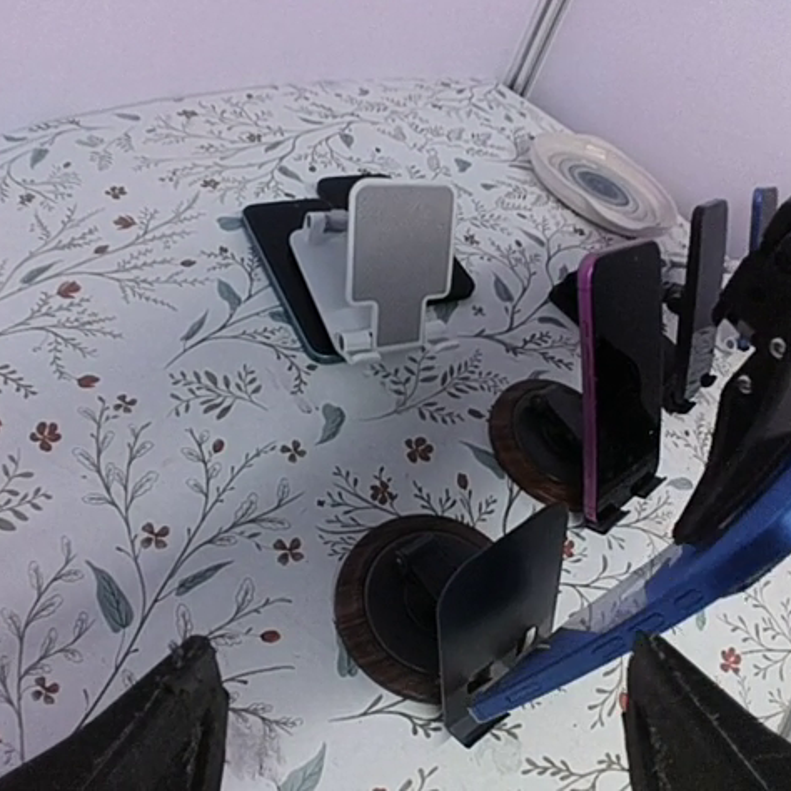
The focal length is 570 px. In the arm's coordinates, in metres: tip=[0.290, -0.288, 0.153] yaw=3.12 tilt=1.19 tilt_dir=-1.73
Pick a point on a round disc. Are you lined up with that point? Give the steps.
Round disc: pixel (386, 616)
Going straight down, the gripper lands at: (310, 737)
Offset right in the picture ~ 0.028 m
Offset up in the picture ~ 0.055 m
Picture right, in the arm's axes = (cos(yaw), sin(yaw)) = (cos(3.12), sin(3.12)) = (-1.000, 0.022)
Picture up, in the arm's axes = (-sin(yaw), cos(yaw)) = (-0.022, -1.000)
Move = offset right * picture right + offset up * picture up = 0.028 * (-1.000, 0.022) + 0.055 * (-0.022, -1.000) = (-0.029, -0.054) m
Goal = tip + move = (0.290, -0.288) + (-0.029, -0.054) = (0.261, -0.342) m
Distance to move = sqrt((-0.029)**2 + (-0.054)**2) = 0.061 m
Lined up (within 0.02 m)? 0.061 >= 0.02, so no
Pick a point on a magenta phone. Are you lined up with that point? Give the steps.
Magenta phone: pixel (619, 281)
Going straight down, the gripper lands at: (310, 737)
Offset right in the picture ~ 0.108 m
Offset up in the picture ~ 0.185 m
Picture right, in the arm's axes = (cos(yaw), sin(yaw)) = (cos(3.12), sin(3.12)) = (-1.000, 0.022)
Picture up, in the arm's axes = (-sin(yaw), cos(yaw)) = (-0.022, -1.000)
Move = offset right * picture right + offset up * picture up = 0.108 * (-1.000, 0.022) + 0.185 * (-0.022, -1.000) = (-0.112, -0.183) m
Goal = tip + move = (0.290, -0.288) + (-0.112, -0.183) = (0.178, -0.471) m
Distance to move = sqrt((-0.112)**2 + (-0.183)**2) = 0.215 m
Lined up (within 0.02 m)? 0.215 >= 0.02, so no
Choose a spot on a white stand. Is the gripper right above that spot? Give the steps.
White stand: pixel (374, 261)
Going straight down, the gripper lands at: (310, 737)
Offset right in the picture ~ -0.002 m
Offset up in the picture ~ 0.217 m
Picture right, in the arm's axes = (cos(yaw), sin(yaw)) = (cos(3.12), sin(3.12)) = (-1.000, 0.022)
Picture up, in the arm's axes = (-sin(yaw), cos(yaw)) = (-0.022, -1.000)
Move = offset right * picture right + offset up * picture up = -0.002 * (-1.000, 0.022) + 0.217 * (-0.022, -1.000) = (-0.003, -0.217) m
Goal = tip + move = (0.290, -0.288) + (-0.003, -0.217) = (0.287, -0.505) m
Distance to move = sqrt((-0.003)**2 + (-0.217)**2) = 0.217 m
Lined up (within 0.02 m)? 0.217 >= 0.02, so no
